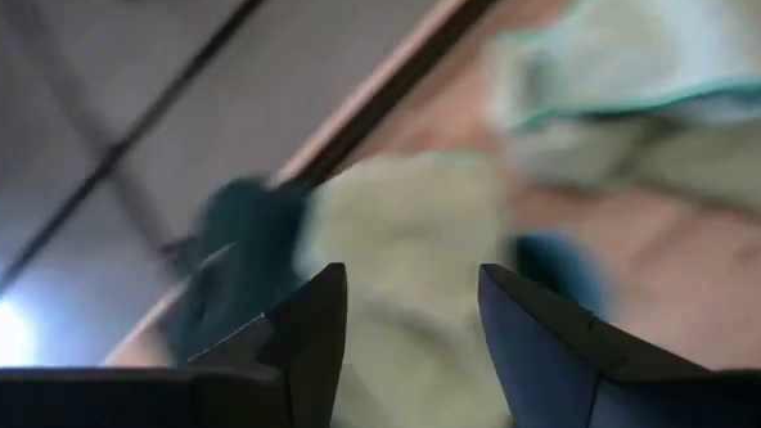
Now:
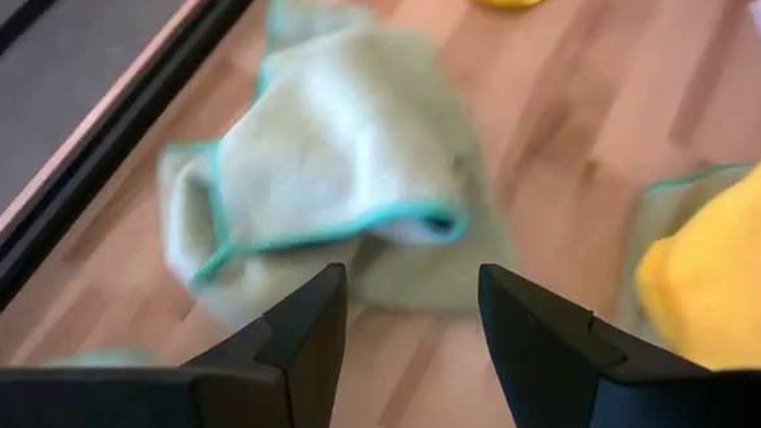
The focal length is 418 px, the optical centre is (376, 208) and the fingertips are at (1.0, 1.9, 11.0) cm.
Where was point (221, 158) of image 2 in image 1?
[556, 42]
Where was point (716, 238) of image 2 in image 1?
out of view
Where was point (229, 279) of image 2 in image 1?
[539, 133]
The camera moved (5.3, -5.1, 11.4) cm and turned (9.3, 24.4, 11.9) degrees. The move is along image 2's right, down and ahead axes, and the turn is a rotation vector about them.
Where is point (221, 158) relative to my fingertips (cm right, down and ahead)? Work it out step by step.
Same point in image 1: (556, 42)
Lens distortion: small
With the camera's turn undone = (556, 42) rotated by (-9.3, -24.4, -11.9) degrees = (338, 113)
Shift in x = 338 - 221 = 117 px
Pixels from centre = 338 - 376 = -38 px
Depth = (focal length · move right - pixels from centre · move ahead) / shift = (418 · 5.3 - (-38) · 11.4) / 117 = (2215.4 - (-433.2)) / 117 = 2648.6 / 117 = 22.6 cm
Right of the camera = (x - centre x) · depth / focal length = (221 - 376) · 22.6 / 418 = -8.4 cm
Down from the camera = (y - centre y) · depth / focal length = (158 - 208) · 22.6 / 418 = -2.7 cm
Offset = (right, down, depth) - fingertips = (-8.4, -2.7, 22.6) - (1.0, 1.9, 11.0) = (-9.4, -4.6, 11.6) cm
Would closing now pinch that exact spot? no
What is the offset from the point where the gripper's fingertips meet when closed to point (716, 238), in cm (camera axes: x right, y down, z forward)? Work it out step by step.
Same point in image 1: out of view, so can't triangulate
Depth by eye ≈ 21.5 cm
Right of the camera ≈ 17.7 cm
Down from the camera ≈ 1.6 cm
Offset = (right, down, depth) - fingertips = (17.7, 1.6, 21.5) - (1.0, 1.9, 11.0) = (16.7, -0.3, 10.5) cm
Would closing now pinch that exact spot? no
